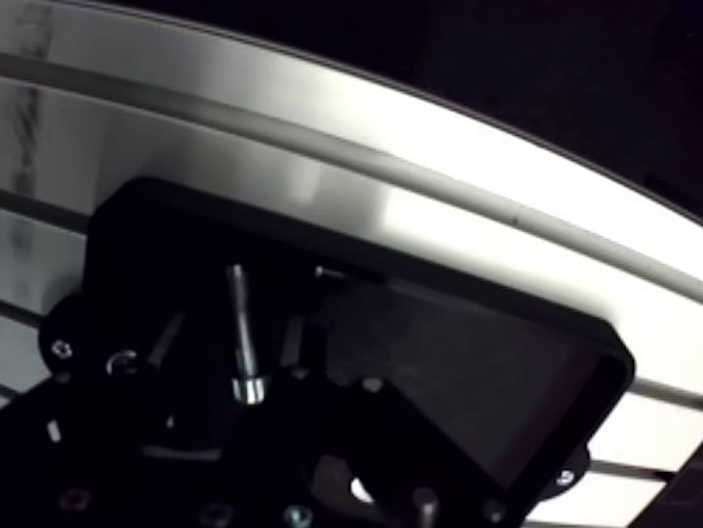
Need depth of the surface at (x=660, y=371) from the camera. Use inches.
Approximately 8.1 in.
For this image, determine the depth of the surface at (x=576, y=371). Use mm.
About 198 mm.
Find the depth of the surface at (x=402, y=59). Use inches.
The camera is 6.1 in from the surface at (x=402, y=59).
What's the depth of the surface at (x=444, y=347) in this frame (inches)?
7.5 in.
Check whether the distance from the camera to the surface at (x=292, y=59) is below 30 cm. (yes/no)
Yes.
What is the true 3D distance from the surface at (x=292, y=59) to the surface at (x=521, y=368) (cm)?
13.8 cm or so.
